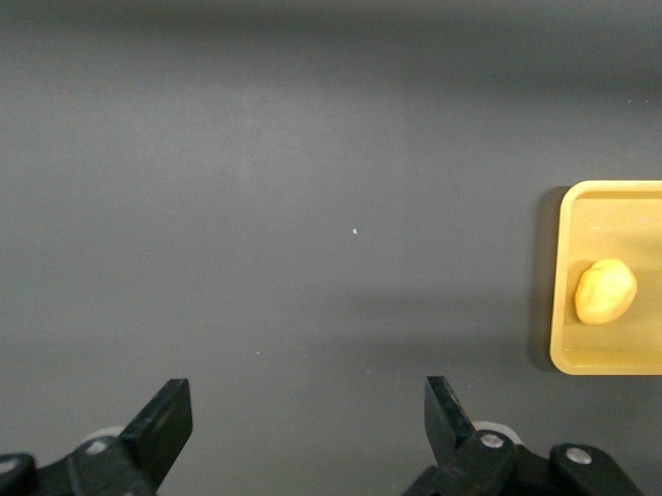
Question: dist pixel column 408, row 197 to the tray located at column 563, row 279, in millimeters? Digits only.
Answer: 232

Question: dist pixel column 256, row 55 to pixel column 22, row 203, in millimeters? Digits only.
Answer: 375

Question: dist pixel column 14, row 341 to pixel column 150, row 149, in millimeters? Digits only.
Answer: 337

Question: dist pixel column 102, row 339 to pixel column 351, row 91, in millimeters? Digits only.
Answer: 485

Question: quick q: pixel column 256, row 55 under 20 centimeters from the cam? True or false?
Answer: false

